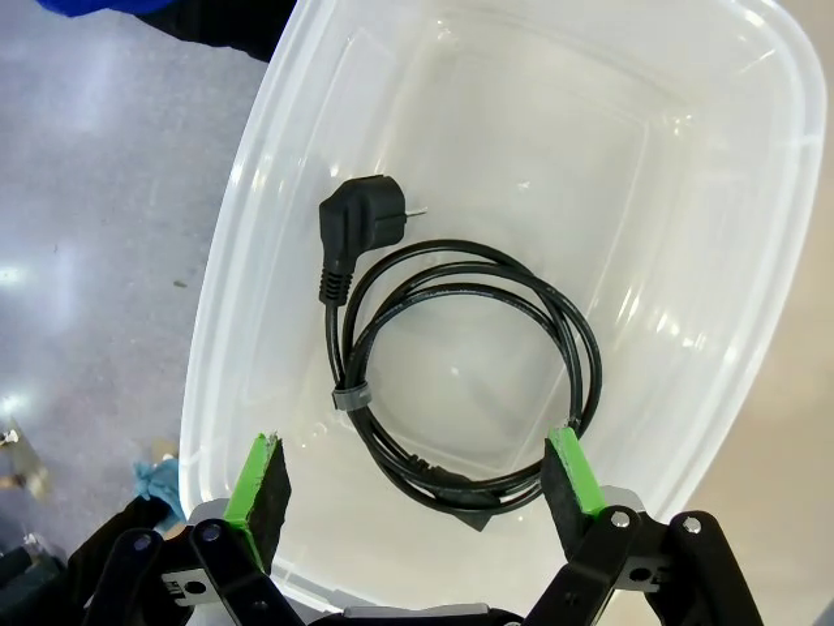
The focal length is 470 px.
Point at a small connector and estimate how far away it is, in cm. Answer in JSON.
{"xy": [362, 218], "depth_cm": 22.0}
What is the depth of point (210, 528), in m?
0.092
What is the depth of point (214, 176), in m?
1.193
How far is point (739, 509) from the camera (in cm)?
28.0
